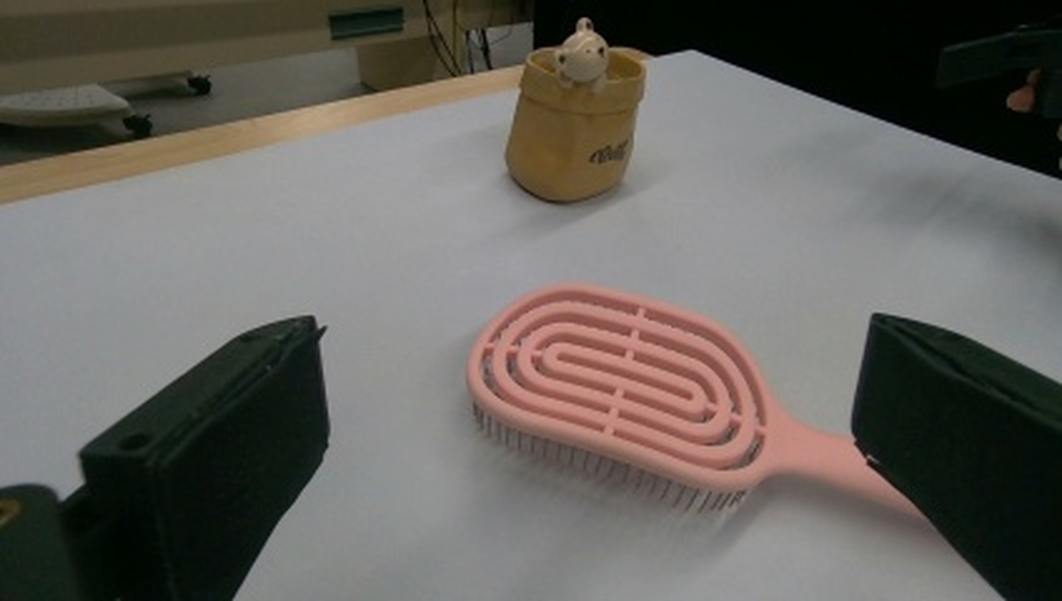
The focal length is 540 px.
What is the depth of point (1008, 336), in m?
0.29
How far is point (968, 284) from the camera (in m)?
0.33
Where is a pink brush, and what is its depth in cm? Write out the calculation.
Pixel: (609, 379)
Edges: (673, 496), (731, 336)
Size in the image = √((731 − 673)² + (496 − 336)²) = 170 px
Physical size ≈ 6.5 cm
Distance from the camera = focal length × physical size ÷ size in the image = 540 × 6.5 ÷ 170 = 20.6 cm
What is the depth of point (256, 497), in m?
0.07
